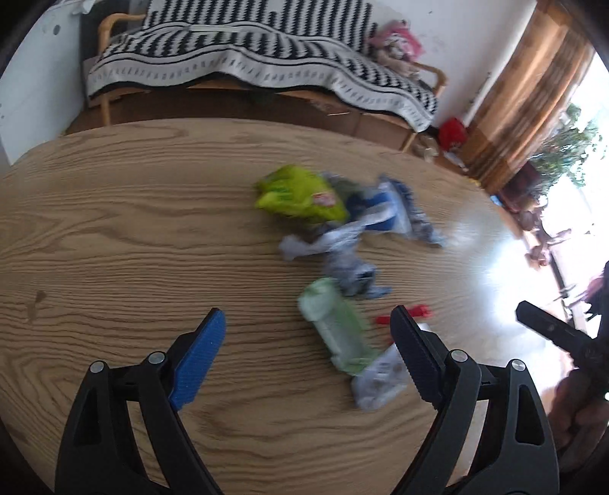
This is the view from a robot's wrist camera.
* **the round wooden table at <114, 229> depth estimate:** 17.0 cm
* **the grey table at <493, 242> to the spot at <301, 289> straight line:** not in the image
* **pixel of the black-and-white striped blanket:** <247, 69>
